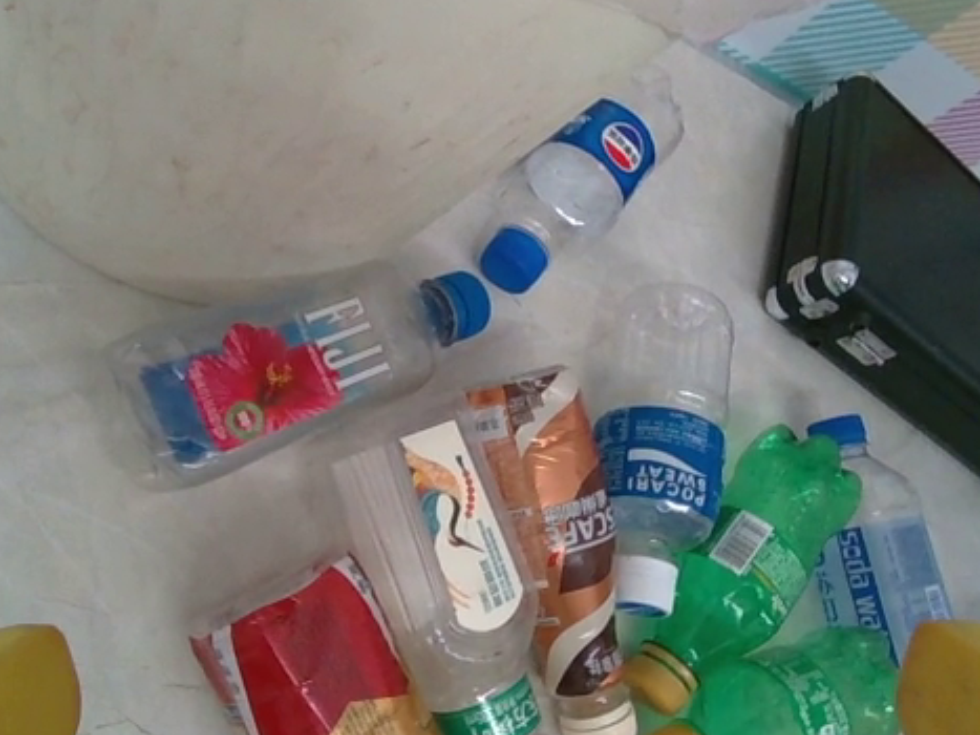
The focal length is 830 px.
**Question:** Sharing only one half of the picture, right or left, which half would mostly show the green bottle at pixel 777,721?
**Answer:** Right

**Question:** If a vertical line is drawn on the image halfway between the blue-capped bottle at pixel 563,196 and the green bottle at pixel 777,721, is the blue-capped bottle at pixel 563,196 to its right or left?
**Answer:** Left

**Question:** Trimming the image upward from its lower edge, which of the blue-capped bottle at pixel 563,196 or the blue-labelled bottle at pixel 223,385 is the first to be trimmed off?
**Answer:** The blue-labelled bottle

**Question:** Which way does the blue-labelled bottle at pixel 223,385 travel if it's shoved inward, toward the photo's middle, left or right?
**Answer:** Right

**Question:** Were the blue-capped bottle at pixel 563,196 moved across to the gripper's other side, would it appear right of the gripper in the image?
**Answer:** No

